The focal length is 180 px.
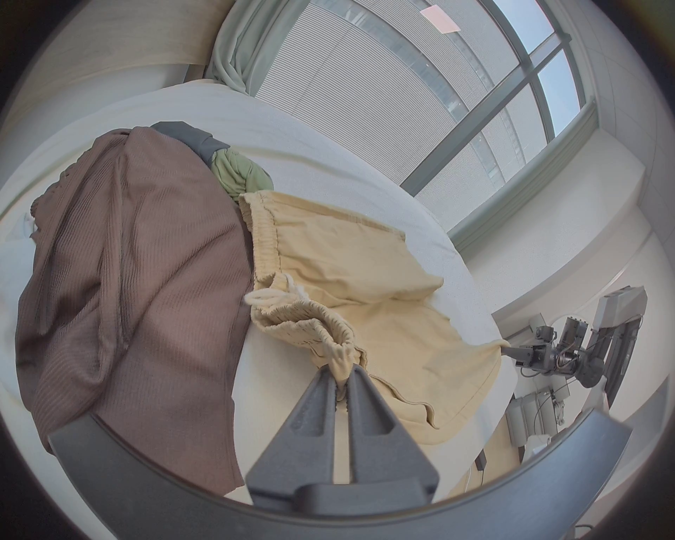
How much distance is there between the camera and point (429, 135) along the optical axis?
1090mm

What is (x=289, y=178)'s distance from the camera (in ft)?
1.23

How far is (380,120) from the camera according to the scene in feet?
3.26

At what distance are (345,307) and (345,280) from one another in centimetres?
4.3

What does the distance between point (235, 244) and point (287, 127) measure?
27.37 inches

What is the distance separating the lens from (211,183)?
19.5cm

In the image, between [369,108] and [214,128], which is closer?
[214,128]

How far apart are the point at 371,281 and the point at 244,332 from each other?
175 millimetres

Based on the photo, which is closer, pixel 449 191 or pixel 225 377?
pixel 225 377

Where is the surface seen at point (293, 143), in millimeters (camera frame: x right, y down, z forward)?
(-145, -412, 512)

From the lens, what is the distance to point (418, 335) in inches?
12.72

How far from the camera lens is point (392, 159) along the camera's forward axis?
1238 mm

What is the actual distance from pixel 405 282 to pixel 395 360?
140mm

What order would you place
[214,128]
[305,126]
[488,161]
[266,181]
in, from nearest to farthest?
[266,181], [214,128], [305,126], [488,161]

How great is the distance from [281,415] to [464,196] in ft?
6.43

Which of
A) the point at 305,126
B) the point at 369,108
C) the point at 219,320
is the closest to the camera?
the point at 219,320

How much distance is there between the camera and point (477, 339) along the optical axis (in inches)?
20.15

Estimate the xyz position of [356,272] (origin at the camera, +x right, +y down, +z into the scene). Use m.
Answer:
(0.027, 0.003, 0.255)

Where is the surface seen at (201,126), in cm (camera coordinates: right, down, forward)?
(-31.6, -33.5, 29.0)

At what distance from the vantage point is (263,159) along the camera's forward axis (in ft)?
1.17

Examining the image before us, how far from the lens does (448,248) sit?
1.03m

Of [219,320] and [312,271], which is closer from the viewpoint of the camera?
[219,320]

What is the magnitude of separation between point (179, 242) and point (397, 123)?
1441 millimetres
